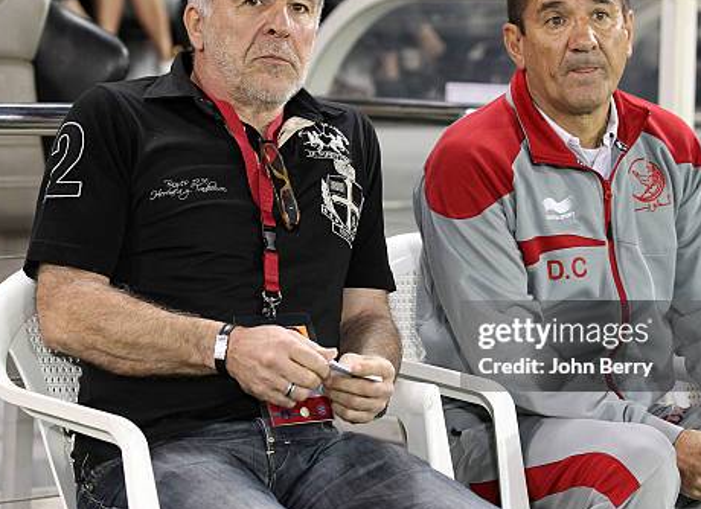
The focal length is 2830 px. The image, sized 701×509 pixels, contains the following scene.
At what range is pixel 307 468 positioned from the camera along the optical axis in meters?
4.11

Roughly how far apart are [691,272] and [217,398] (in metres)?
1.11

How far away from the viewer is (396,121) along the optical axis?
7.10 m

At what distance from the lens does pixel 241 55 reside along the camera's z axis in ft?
14.1

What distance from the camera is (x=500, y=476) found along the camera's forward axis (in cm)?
435

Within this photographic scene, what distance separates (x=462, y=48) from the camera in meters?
7.92

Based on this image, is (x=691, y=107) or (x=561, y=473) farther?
(x=691, y=107)

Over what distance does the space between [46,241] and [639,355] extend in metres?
1.20

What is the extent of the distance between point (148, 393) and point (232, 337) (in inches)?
8.6

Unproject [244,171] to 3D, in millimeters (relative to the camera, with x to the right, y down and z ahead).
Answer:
(-158, -124, 4216)

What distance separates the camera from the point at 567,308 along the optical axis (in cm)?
455

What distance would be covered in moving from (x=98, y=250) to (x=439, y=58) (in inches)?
163

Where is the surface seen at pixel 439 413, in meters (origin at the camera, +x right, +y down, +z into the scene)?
(0.14, 0.25, 4.37)

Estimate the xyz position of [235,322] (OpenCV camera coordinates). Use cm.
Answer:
(-17, 10, 413)

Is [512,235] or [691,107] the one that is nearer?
[512,235]

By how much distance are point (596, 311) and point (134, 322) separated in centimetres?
95

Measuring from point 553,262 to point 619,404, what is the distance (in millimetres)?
251

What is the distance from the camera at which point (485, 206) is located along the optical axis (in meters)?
4.49

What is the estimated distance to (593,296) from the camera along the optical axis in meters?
4.58

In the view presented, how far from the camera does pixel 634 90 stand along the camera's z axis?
22.9 ft

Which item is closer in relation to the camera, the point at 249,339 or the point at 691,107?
the point at 249,339
